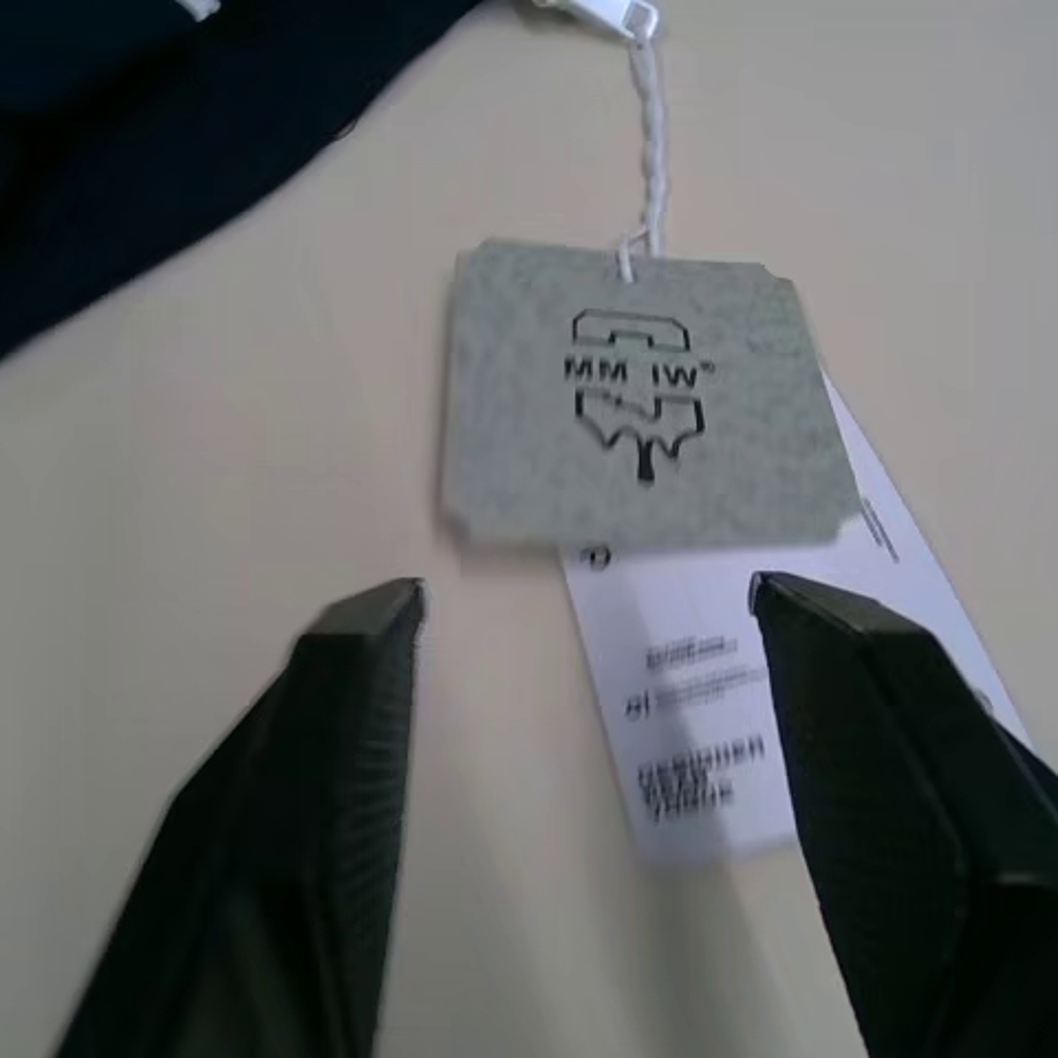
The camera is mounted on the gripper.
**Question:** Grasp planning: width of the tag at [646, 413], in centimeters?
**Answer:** 7.5

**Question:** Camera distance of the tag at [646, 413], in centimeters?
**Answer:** 16.4

